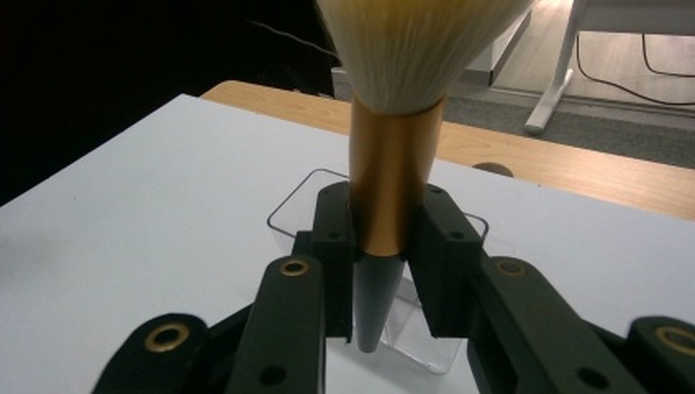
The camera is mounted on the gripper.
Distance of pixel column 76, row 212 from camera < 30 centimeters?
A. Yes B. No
B. No
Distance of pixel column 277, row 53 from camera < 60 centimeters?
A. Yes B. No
B. No
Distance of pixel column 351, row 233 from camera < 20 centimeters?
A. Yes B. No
A. Yes
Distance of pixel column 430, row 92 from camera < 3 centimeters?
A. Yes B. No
B. No
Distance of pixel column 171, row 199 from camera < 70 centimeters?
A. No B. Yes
B. Yes
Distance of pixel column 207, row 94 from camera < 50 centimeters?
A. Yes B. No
B. No
